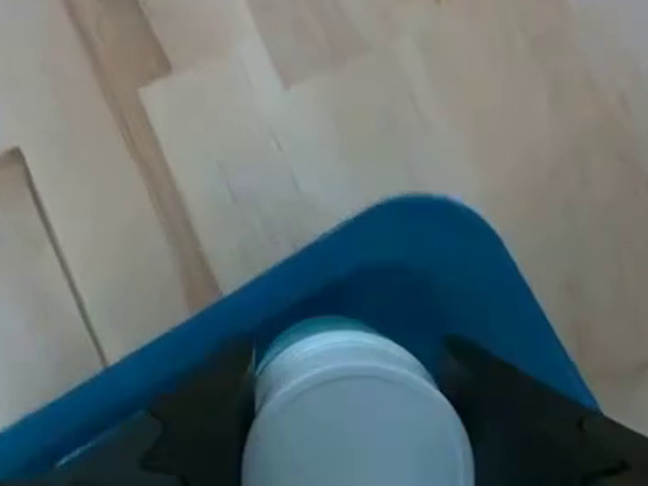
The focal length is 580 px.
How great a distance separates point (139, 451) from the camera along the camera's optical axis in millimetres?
61

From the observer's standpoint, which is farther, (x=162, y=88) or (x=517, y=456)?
(x=162, y=88)

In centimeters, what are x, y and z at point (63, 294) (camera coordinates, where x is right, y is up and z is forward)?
(-8.6, -1.7, 18.5)

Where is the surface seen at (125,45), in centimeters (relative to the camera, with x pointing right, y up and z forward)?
(-6.6, 6.5, 18.8)

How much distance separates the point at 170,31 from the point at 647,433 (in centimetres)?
19.7

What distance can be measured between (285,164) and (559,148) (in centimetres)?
8.6

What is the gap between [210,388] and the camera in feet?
0.26

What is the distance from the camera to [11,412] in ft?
0.60

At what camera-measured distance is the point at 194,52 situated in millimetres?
187

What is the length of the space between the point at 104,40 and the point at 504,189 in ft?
0.46

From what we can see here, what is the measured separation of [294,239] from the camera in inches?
7.25

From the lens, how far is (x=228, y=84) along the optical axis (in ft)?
0.61

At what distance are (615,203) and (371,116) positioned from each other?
8.0 centimetres

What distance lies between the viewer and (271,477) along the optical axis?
8.1 cm

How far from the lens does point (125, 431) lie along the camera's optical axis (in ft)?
0.22

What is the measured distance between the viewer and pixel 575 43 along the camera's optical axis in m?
0.18

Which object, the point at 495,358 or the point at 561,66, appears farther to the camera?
the point at 561,66

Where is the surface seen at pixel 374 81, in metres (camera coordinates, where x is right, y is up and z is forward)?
(0.016, 0.051, 0.186)

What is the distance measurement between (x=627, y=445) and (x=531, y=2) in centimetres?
15.9

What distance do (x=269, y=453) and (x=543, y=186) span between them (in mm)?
136

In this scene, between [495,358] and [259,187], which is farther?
[259,187]
